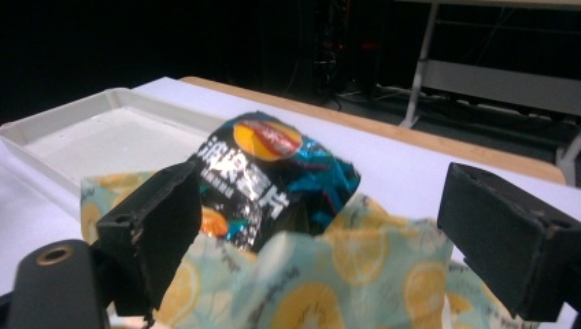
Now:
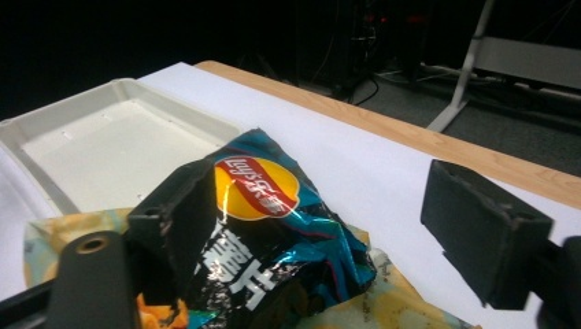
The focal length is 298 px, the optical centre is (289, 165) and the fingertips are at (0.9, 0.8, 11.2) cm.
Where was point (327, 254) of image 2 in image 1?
[323, 184]
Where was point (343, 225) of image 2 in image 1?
[336, 157]
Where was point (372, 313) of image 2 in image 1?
[358, 228]
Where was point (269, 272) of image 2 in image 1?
[284, 194]
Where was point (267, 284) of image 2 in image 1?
[283, 202]
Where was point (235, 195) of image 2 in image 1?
[256, 141]
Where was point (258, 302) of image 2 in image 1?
[278, 213]
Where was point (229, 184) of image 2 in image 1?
[251, 134]
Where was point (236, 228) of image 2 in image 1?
[259, 164]
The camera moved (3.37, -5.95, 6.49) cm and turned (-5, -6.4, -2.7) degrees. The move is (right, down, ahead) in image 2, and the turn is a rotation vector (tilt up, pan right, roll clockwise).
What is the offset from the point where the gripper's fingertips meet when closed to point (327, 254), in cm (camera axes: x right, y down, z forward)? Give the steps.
Match in image 1: (323, 184)
Lens distortion: small
Without the rotation = (323, 184) rotated by (5, 6.4, 2.7) degrees = (357, 160)
Disparity in y = 160 - 254 = -94 px
Pixels from centre = 160 - 165 = -5 px
Depth = (focal length * move down - pixels from centre * move ahead) / disparity = (298 * (-5.95) - (-5) * 6.49) / (-94) = (-1773.1 - (-32.45)) / (-94) = -1740.65 / (-94) = 18.5 cm
Right of the camera = (x - centre x) * depth / focal length = (327 - 289) * 18.5 / 298 = 2.4 cm
Down from the camera = (y - centre y) * depth / focal length = (254 - 165) * 18.5 / 298 = 5.5 cm
From the fingertips = (right, down, depth) - fingertips = (2.4, 5.5, 18.5) - (0.9, 0.8, 11.2) = (1.5, 4.7, 7.3) cm
Between the fingers? no
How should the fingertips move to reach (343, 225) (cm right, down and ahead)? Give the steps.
Match in image 1: (336, 157)
Lens distortion: small
Without the rotation = (336, 157) rotated by (5, 6.4, 2.7) degrees = (372, 133)
Disparity in y = 133 - 225 = -92 px
Pixels from centre = 133 - 165 = -32 px
Depth = (focal length * move down - pixels from centre * move ahead) / disparity = (298 * (-5.95) - (-32) * 6.49) / (-92) = (-1773.1 - (-207.68)) / (-92) = -1565.42 / (-92) = 17.0 cm
Right of the camera = (x - centre x) * depth / focal length = (343 - 289) * 17.0 / 298 = 3.1 cm
Down from the camera = (y - centre y) * depth / focal length = (225 - 165) * 17.0 / 298 = 3.4 cm
From the fingertips = (right, down, depth) - fingertips = (3.1, 3.4, 17.0) - (0.9, 0.8, 11.2) = (2.2, 2.6, 5.8) cm
Between the fingers? no
